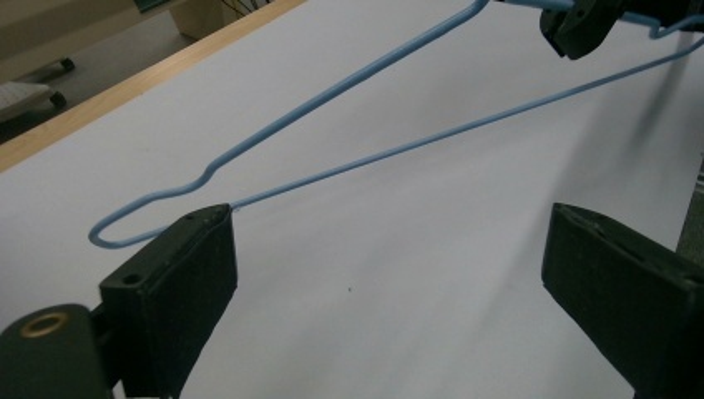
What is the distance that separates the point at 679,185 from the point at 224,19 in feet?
5.645

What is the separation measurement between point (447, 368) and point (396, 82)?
28.1 cm

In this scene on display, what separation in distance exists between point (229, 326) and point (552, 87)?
351 mm

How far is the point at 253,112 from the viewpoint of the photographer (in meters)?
0.368

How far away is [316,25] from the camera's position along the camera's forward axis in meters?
0.484

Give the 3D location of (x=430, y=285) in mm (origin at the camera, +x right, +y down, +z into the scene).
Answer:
(50, 54, 229)

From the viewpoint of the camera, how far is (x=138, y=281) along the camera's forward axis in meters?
0.064

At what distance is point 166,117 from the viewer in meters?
0.374

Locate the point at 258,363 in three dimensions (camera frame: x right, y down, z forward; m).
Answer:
(-0.055, 0.095, 0.208)

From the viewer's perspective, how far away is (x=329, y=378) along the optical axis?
0.199 m

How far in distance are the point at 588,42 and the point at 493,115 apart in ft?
0.567

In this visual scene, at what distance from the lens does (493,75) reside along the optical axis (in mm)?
369

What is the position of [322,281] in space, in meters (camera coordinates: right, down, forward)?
(-0.019, 0.054, 0.238)

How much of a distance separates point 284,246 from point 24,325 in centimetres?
19.9

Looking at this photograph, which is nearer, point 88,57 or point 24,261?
point 24,261

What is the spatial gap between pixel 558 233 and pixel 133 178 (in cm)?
33.7

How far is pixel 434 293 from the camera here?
0.225m

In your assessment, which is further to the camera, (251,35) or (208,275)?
(251,35)

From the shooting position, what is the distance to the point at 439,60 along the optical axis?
1.307 ft

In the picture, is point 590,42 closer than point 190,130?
Yes

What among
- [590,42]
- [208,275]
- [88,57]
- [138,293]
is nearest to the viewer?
[138,293]

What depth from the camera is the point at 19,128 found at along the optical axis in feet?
4.623

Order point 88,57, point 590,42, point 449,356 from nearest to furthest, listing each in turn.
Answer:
point 590,42
point 449,356
point 88,57
